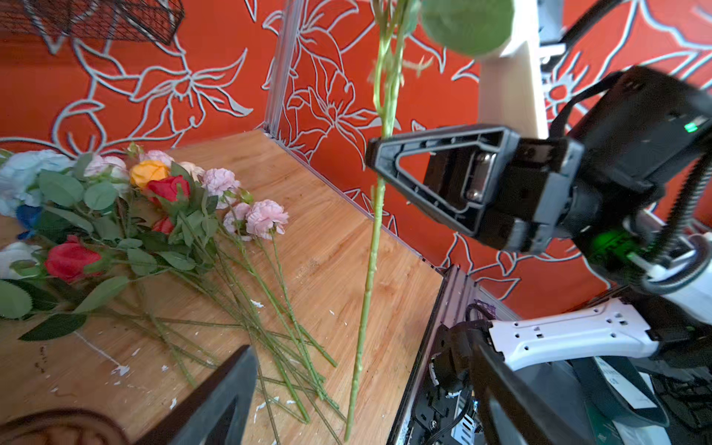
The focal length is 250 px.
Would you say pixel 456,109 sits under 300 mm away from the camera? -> No.
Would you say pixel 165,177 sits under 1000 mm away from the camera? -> Yes.
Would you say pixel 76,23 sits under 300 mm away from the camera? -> No.
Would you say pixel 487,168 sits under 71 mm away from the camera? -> No.
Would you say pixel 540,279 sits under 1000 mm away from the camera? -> Yes.
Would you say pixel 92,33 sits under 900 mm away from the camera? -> Yes.
